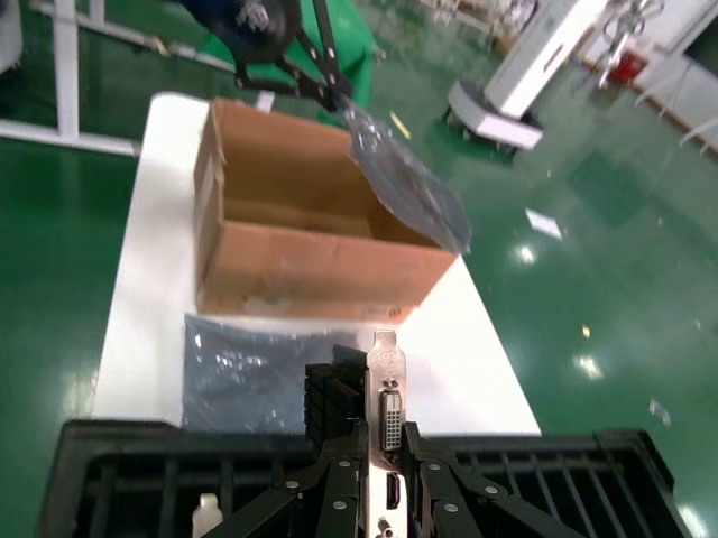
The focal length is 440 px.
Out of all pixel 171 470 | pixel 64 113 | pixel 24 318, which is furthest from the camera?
pixel 64 113

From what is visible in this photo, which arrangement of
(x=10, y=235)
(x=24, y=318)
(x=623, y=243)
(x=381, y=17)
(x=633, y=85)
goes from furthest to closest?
(x=633, y=85)
(x=381, y=17)
(x=623, y=243)
(x=10, y=235)
(x=24, y=318)

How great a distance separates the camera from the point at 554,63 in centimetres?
288.4

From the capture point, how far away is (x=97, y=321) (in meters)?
1.231

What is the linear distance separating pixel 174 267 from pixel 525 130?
3113 millimetres

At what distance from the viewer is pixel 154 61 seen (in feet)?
7.311

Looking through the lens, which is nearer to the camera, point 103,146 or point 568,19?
point 103,146

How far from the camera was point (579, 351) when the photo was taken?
2075 millimetres

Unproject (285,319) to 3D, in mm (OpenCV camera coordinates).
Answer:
(-103, 66, 599)

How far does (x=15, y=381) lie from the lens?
1.051 metres

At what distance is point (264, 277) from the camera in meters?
0.518

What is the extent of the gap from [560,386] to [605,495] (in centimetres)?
152.9

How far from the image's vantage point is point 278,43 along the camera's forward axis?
0.375 metres

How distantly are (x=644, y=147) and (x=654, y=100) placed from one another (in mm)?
1749

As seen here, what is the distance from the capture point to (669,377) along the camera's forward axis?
88.95 inches

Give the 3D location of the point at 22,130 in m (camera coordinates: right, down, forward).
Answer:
(-1.154, -0.483, 1.482)

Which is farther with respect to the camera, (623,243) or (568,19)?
(623,243)

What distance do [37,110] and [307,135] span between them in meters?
1.555

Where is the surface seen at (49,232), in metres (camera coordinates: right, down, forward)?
(-0.961, -0.122, 1.343)

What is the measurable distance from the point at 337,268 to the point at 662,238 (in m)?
3.948

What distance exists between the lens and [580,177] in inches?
147.70

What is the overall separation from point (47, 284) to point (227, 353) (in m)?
1.040
